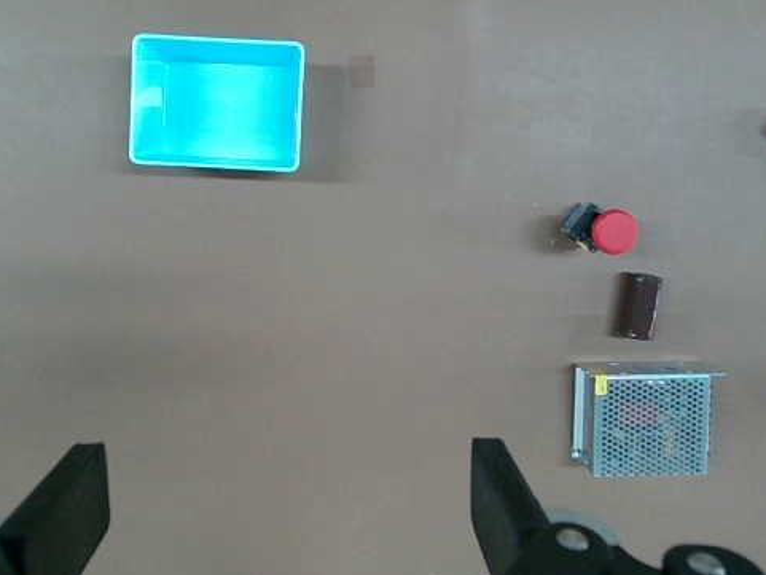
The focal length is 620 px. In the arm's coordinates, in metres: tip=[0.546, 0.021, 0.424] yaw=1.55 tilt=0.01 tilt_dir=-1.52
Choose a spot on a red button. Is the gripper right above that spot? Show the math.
Red button: pixel (615, 230)
Where the gripper would land: (325, 246)
Gap right in the picture ≈ 0.251 m
Gap up in the picture ≈ 0.017 m
Picture right, in the arm's axes = (cos(yaw), sin(yaw)) = (cos(1.55), sin(1.55)) = (0.021, 1.000)
Picture up, in the arm's axes = (-sin(yaw), cos(yaw)) = (-1.000, 0.021)
Move = gap right × picture right + gap up × picture up = 0.251 × (0.021, 1.000) + 0.017 × (-1.000, 0.021) = (-0.012, 0.251) m
Goal = tip + move = (0.546, 0.021) + (-0.012, 0.251) = (0.534, 0.272) m
Length of the move = √((-0.012)² + 0.251²) = 0.251 m
Lined up (within 0.02 m)? 0.251 ≥ 0.02, so no
